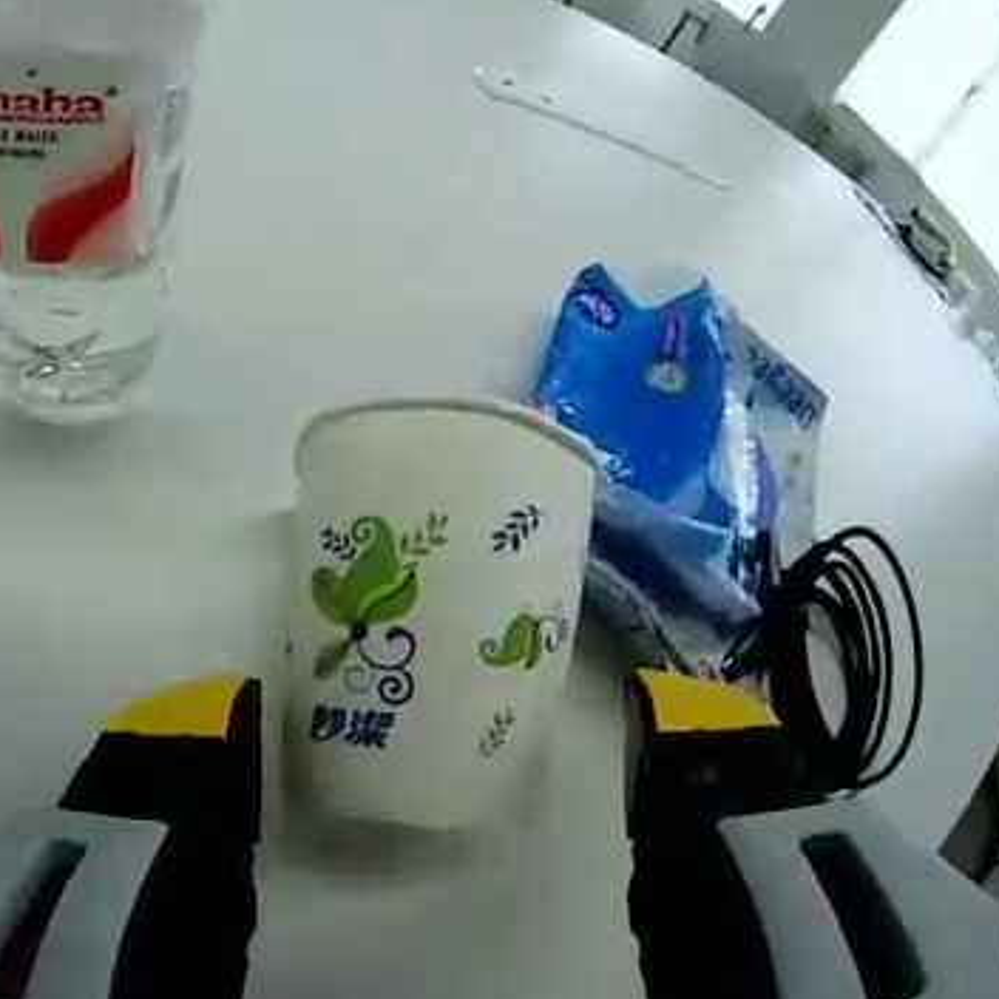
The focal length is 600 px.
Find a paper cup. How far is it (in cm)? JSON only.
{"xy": [441, 523], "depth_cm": 9.5}
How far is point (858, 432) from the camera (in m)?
0.347
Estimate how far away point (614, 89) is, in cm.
57.1
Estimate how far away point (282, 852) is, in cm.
10.9
